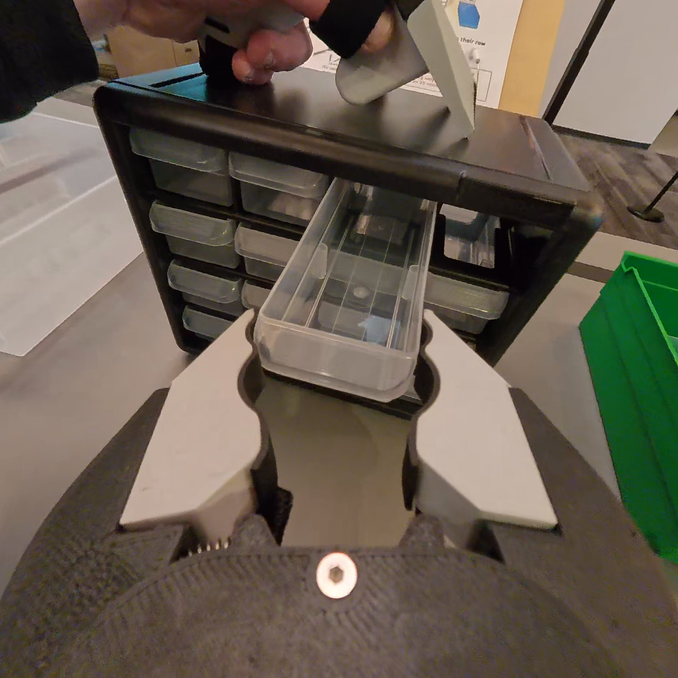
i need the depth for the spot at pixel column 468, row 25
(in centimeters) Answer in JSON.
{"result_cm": 36.8}

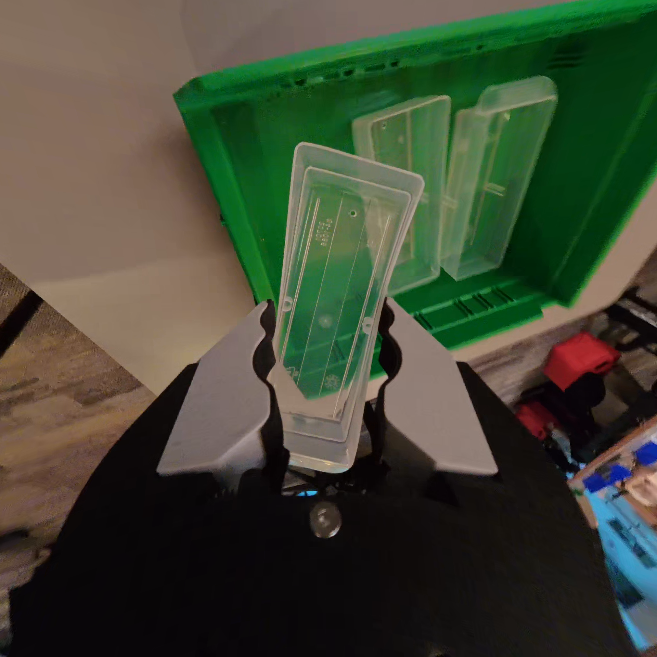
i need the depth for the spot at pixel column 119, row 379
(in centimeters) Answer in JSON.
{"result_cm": 112.3}

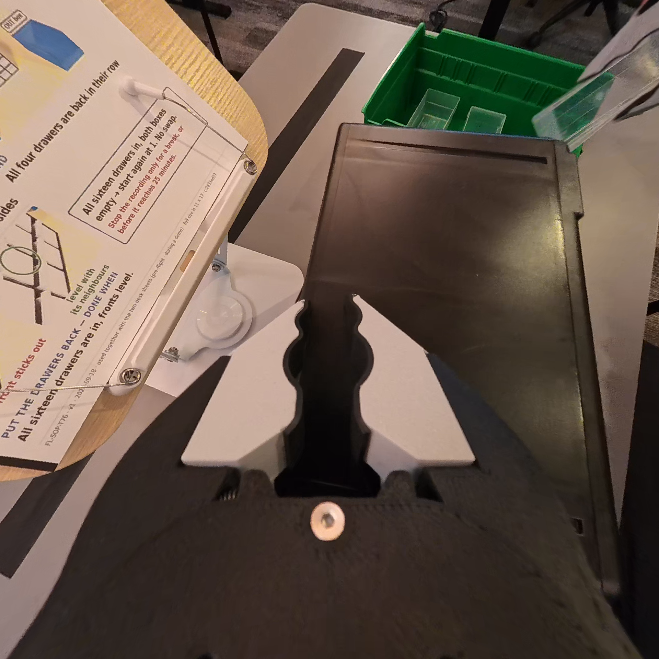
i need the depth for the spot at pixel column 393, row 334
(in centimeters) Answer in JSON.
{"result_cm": 10.4}

